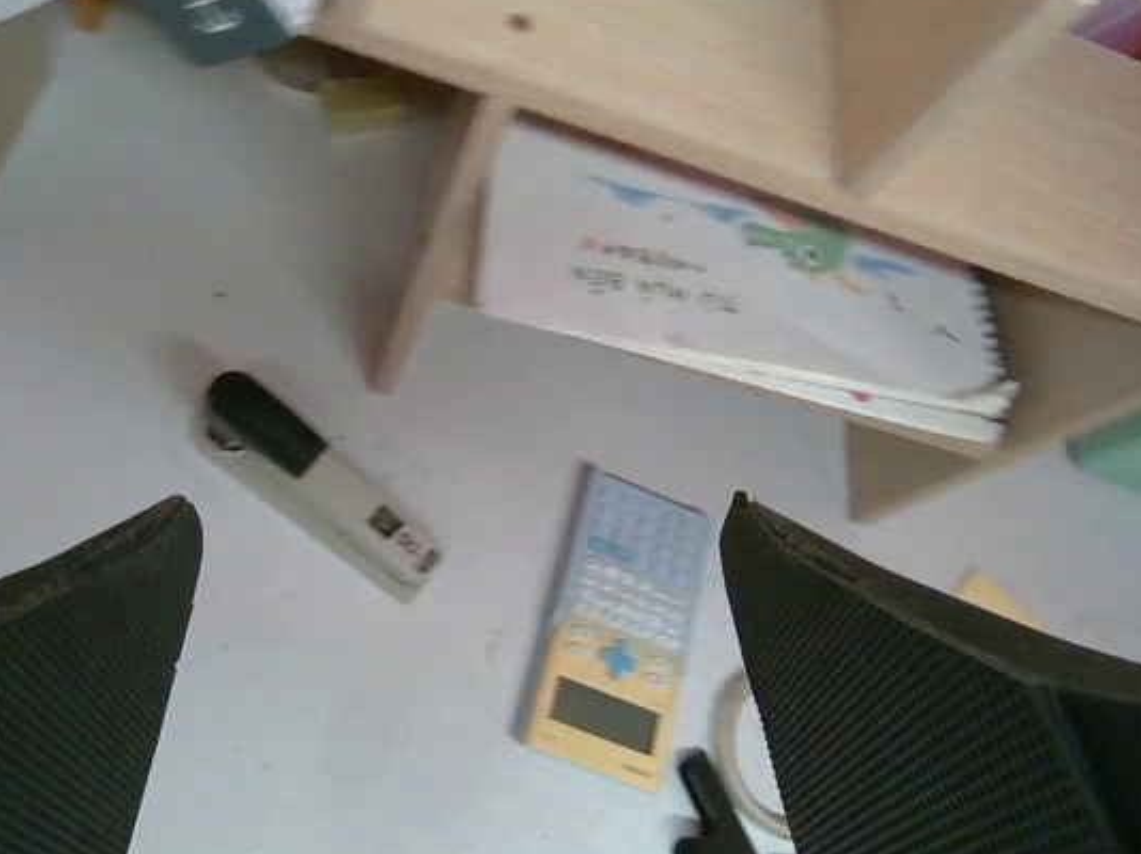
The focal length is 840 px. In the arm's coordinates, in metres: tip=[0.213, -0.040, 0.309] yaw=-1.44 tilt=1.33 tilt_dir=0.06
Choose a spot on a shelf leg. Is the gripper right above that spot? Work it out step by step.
Shelf leg: at (479, 118)
Spot straight below the gripper: (294, 706)
Offset right in the image ~ 0.027 m
Offset up in the image ~ 0.171 m
Image right, in the arm's axes = (cos(yaw), sin(yaw)) = (cos(-1.44), sin(-1.44)) = (0.130, -0.991)
Image up, in the arm's axes = (-sin(yaw), cos(yaw)) = (0.991, 0.130)
Move = offset right * image right + offset up * image up = 0.027 * (0.130, -0.991) + 0.171 * (0.991, 0.130) = (0.173, -0.005) m
Goal = tip + move = (0.213, -0.040) + (0.173, -0.005) = (0.386, -0.045) m
Distance to move = sqrt(0.173**2 + (-0.005)**2) = 0.173 m
Lined up (within 0.02 m)? 0.173 >= 0.02, so no
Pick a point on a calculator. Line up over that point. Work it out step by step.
Calculator: at (618, 639)
Spot straight below the gripper: (294, 706)
Offset right in the image ~ 0.169 m
Offset up in the image ~ 0.038 m
Image right, in the arm's axes = (cos(yaw), sin(yaw)) = (cos(-1.44), sin(-1.44)) = (0.130, -0.991)
Image up, in the arm's axes = (-sin(yaw), cos(yaw)) = (0.991, 0.130)
Move = offset right * image right + offset up * image up = 0.169 * (0.130, -0.991) + 0.038 * (0.991, 0.130) = (0.060, -0.163) m
Goal = tip + move = (0.213, -0.040) + (0.060, -0.163) = (0.273, -0.203) m
Distance to move = sqrt(0.060**2 + (-0.163)**2) = 0.174 m
Lined up to begin with (within 0.02 m)? 0.174 >= 0.02, so no
